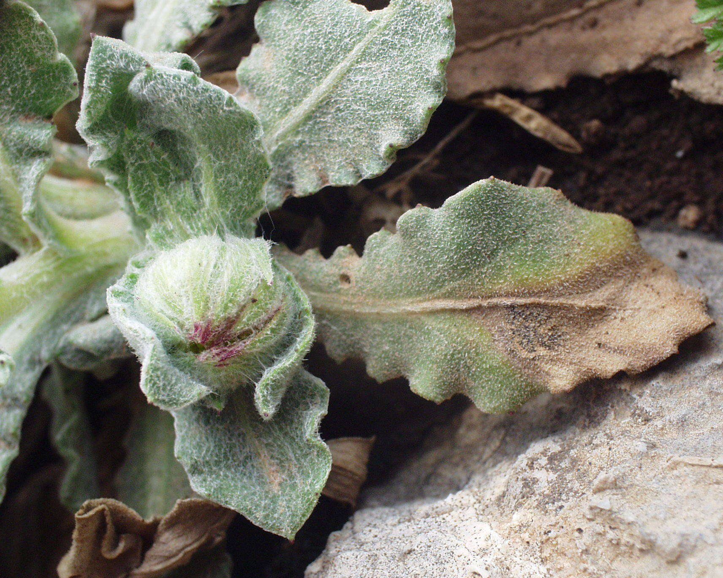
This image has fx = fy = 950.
Query: What would a ruler say the small twig seen at column 530, row 120 is, lengthwise? Roughly is fine. Write numbers in words.
Result: fourteen millimetres
Query: How much is the width of the curled leaf seen at column 499, row 297? Roughly is fine. Write numbers in words.
Result: twenty-two millimetres
Query: Range to the curled leaf seen at column 499, row 297? Roughly is fine. Write numbers in words.
Result: ninety-two millimetres
